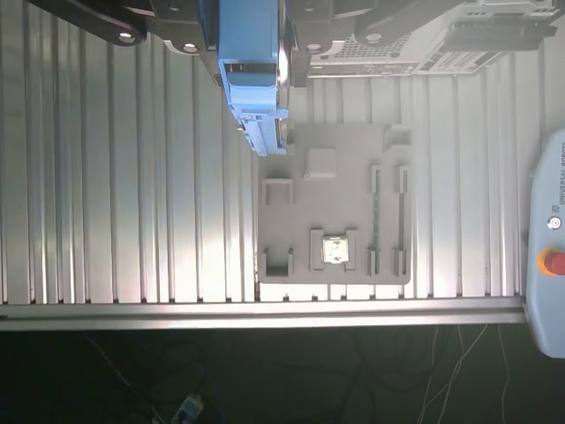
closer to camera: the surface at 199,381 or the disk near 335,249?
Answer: The disk near 335,249.
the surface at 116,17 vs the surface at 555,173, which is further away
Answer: The surface at 555,173.
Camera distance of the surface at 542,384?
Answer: 129.9cm.
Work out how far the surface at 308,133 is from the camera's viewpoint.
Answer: 47.5cm.
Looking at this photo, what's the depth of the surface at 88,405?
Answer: 131.4cm.
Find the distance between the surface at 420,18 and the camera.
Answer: 9.3cm.
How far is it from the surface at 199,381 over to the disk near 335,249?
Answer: 110.5cm.
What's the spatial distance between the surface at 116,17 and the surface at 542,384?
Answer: 173.5cm.
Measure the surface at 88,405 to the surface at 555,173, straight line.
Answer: 160.6cm.
